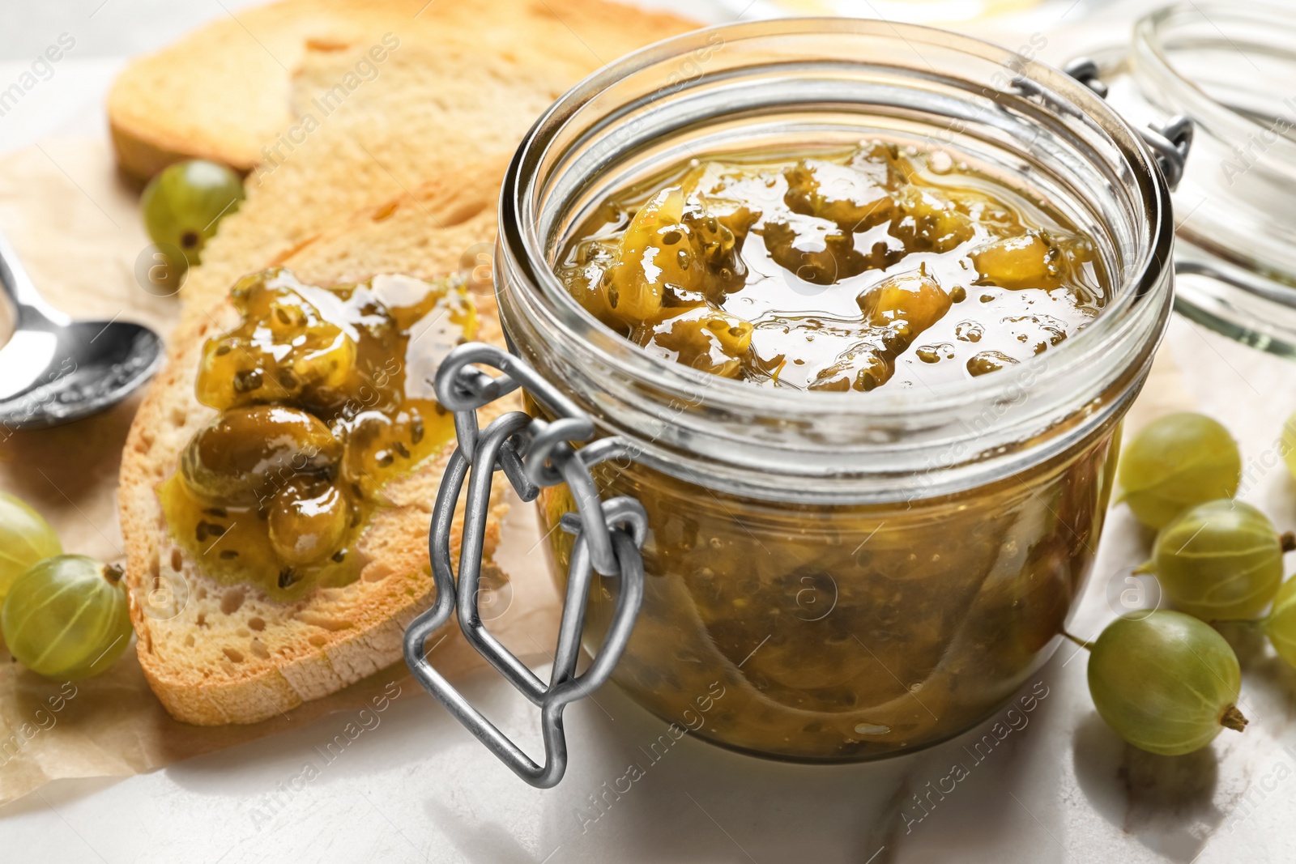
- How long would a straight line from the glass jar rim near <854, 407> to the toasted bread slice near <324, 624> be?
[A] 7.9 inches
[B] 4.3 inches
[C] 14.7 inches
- [B] 4.3 inches
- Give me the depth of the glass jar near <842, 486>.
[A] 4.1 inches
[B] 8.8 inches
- [B] 8.8 inches
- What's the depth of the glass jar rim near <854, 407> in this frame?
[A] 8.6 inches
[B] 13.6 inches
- [A] 8.6 inches
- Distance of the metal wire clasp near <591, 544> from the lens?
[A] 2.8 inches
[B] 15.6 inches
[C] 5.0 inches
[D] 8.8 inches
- [D] 8.8 inches
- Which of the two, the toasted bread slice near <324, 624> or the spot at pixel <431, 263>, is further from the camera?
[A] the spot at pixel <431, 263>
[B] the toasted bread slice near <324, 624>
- [A] the spot at pixel <431, 263>
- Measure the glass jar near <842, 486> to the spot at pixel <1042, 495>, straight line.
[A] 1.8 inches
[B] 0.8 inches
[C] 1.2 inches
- [C] 1.2 inches
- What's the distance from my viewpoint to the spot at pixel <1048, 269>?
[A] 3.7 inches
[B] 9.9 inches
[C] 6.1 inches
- [B] 9.9 inches
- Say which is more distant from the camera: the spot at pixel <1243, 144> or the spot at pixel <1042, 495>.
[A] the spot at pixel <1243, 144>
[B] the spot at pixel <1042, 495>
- [A] the spot at pixel <1243, 144>
